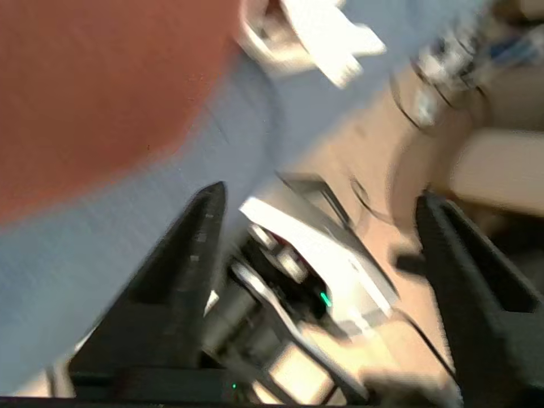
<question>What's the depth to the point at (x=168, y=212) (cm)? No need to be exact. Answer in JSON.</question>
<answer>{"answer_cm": 17}</answer>
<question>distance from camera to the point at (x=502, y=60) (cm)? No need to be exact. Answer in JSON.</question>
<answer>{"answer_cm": 115}</answer>
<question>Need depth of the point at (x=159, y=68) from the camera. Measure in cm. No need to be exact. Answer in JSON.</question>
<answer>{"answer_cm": 14}</answer>
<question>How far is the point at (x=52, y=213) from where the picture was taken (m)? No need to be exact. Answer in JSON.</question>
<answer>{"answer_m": 0.14}</answer>
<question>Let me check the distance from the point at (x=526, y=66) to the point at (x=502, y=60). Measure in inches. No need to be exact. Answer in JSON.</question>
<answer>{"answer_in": 3}</answer>
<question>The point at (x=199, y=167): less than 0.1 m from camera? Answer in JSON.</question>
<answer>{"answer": false}</answer>
